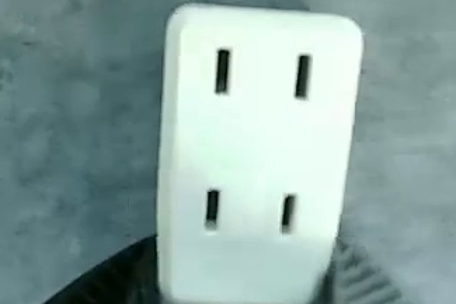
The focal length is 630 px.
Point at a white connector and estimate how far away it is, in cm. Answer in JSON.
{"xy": [258, 81], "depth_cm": 9.9}
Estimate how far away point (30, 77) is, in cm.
12.1
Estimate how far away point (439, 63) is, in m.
0.116
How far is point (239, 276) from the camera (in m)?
0.112
